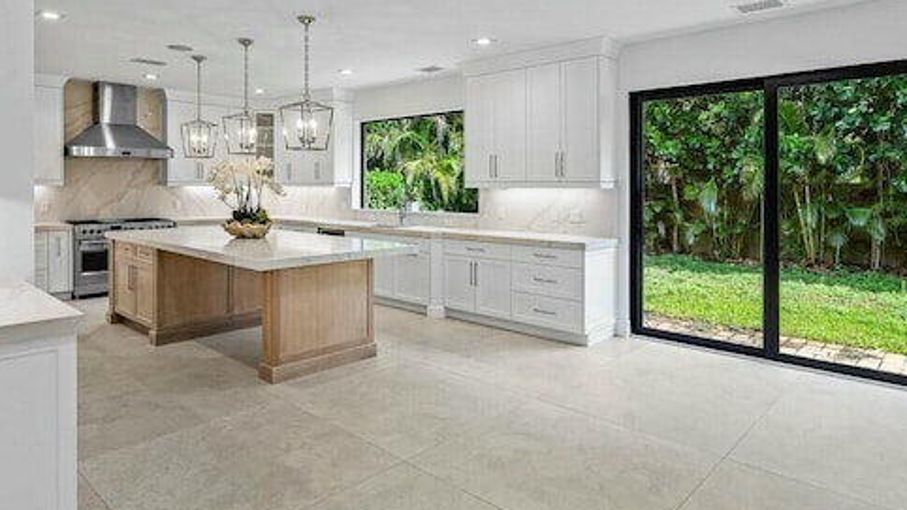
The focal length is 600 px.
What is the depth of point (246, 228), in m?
4.887
